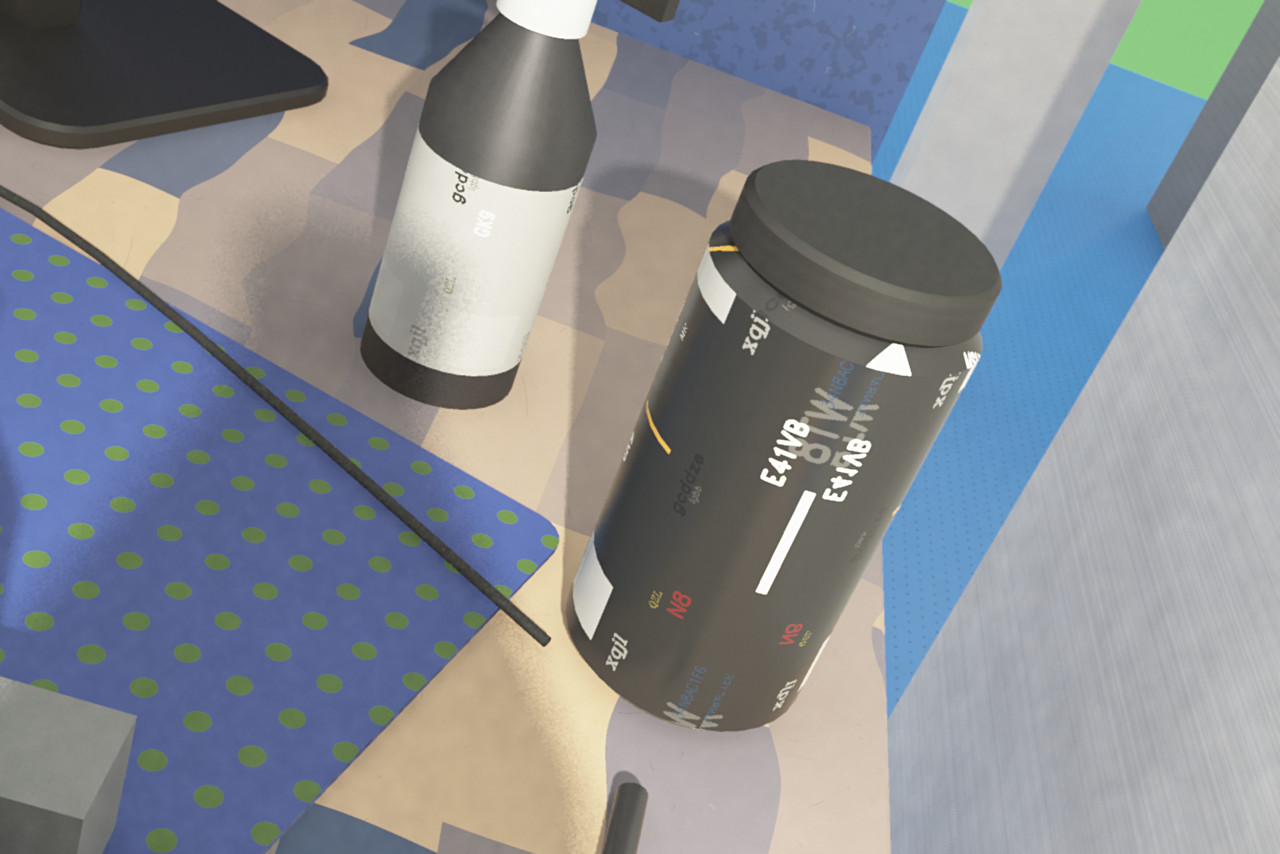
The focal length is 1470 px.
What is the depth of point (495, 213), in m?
0.48
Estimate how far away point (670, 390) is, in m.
0.39
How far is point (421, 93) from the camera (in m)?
0.74
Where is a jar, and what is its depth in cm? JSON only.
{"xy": [777, 441], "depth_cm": 36.5}
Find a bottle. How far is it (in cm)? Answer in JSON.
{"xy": [483, 208], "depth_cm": 47.5}
